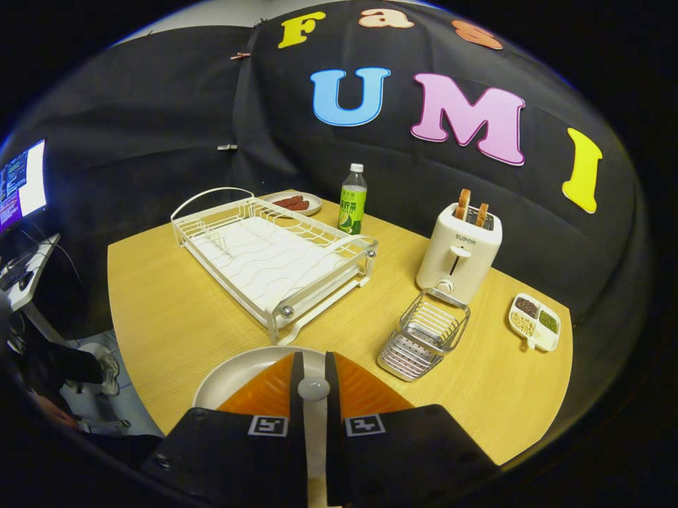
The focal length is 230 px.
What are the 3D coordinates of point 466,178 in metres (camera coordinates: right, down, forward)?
(0.377, -0.255, 0.569)

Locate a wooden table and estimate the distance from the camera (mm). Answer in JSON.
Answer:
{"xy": [176, 317], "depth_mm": 295}

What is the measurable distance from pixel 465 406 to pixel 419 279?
0.279 meters

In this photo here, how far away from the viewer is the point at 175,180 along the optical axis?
2.751ft

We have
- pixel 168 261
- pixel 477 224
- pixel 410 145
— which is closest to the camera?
pixel 477 224

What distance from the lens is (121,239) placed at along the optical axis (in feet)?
2.396

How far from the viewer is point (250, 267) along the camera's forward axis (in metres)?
0.424

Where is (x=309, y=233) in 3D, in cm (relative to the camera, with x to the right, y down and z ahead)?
(-7.2, -5.8, 57.2)

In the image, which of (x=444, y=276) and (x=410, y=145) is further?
(x=410, y=145)

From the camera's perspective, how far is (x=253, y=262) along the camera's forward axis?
0.442 metres

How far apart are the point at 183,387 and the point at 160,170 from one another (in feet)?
3.443

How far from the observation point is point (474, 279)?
0.345 metres

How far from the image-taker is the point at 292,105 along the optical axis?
30.05 inches

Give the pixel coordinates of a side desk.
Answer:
(32, 272)

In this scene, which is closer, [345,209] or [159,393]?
[159,393]

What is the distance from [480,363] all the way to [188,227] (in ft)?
2.398

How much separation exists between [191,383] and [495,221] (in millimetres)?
615

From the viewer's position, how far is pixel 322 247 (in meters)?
0.509

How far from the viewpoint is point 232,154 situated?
994 mm
